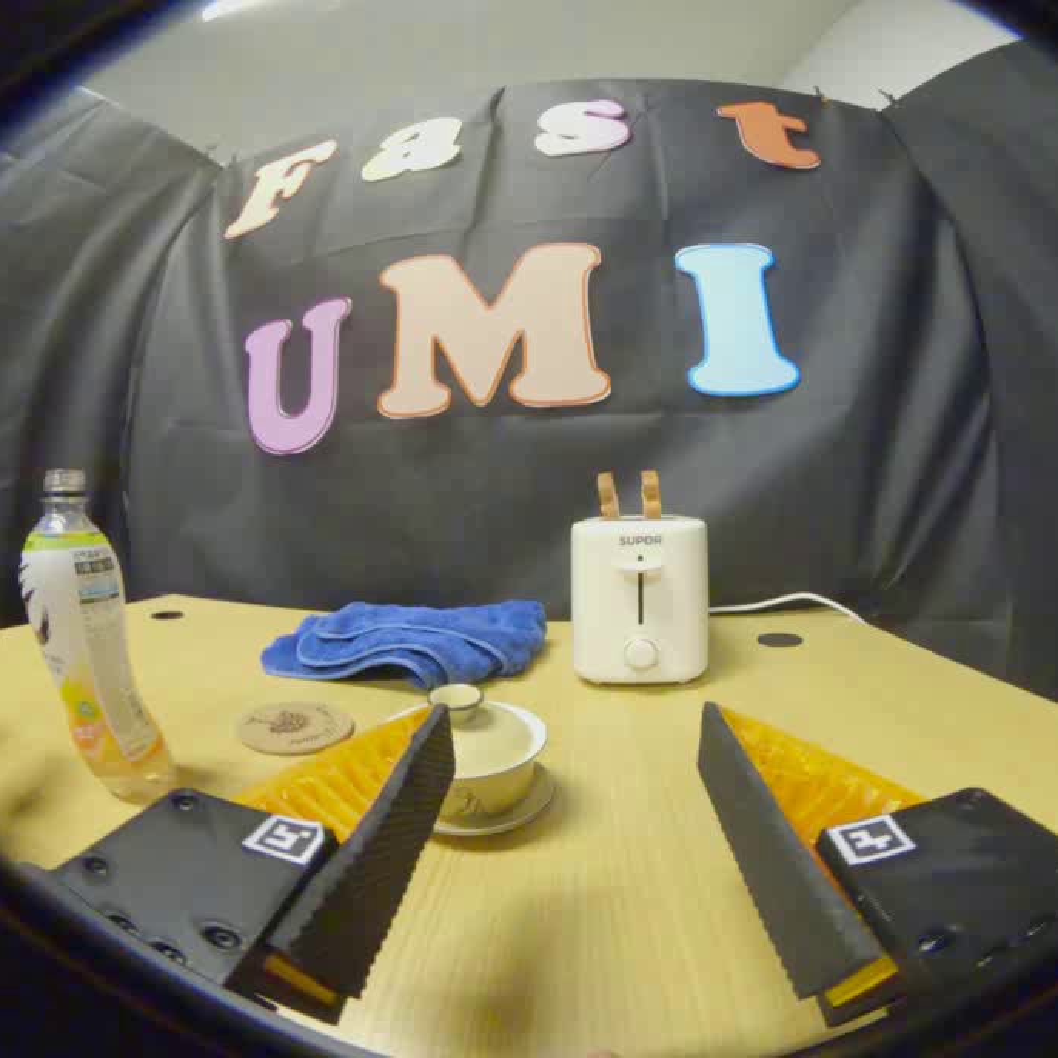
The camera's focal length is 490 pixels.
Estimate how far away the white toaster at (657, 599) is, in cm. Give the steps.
Actual size ≈ 13.2 cm
Opposite edges: (572, 599), (707, 599)
Size in pixels = 707 - 572 = 135 px
Distance from the camera = focal length · actual size / size in pixels = 490 · 13.2 / 135 = 47.9 cm
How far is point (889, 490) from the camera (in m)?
0.71
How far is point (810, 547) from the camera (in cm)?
74.4
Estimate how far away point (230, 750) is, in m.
0.26
